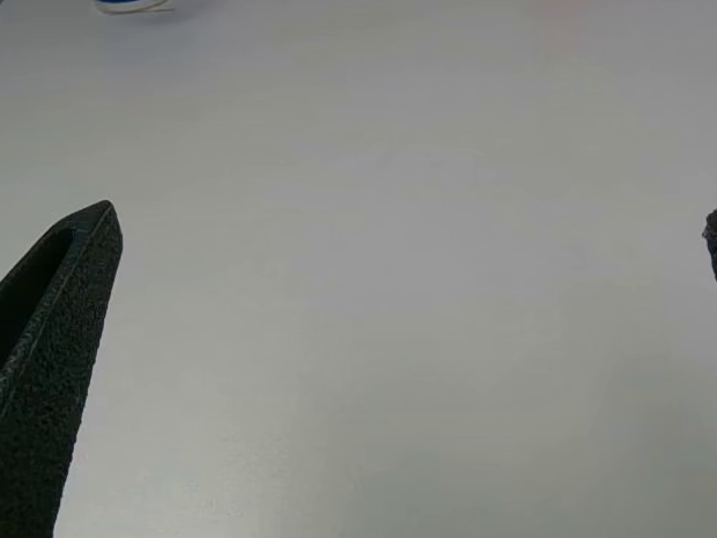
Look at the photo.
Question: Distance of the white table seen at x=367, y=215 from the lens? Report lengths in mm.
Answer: 336 mm

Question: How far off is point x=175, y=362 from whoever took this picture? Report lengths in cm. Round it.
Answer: 28 cm

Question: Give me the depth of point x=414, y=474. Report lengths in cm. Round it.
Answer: 24 cm

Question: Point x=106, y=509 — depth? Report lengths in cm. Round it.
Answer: 24 cm

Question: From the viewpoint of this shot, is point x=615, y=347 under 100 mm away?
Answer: No

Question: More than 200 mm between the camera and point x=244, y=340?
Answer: Yes

